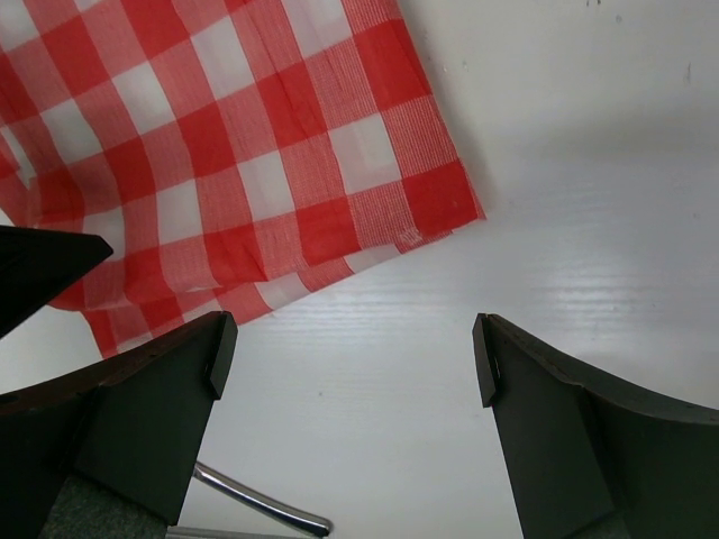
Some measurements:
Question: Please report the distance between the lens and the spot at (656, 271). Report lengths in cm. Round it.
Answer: 22

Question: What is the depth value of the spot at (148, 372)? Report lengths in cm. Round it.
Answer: 10

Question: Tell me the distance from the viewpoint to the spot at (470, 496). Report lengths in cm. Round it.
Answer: 29

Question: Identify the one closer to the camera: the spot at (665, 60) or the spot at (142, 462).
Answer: spot at (142, 462)

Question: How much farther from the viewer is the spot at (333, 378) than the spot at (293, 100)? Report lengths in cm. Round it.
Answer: 7

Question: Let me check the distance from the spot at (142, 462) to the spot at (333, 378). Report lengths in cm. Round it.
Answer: 19

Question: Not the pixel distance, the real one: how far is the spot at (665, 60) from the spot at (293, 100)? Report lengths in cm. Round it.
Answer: 16

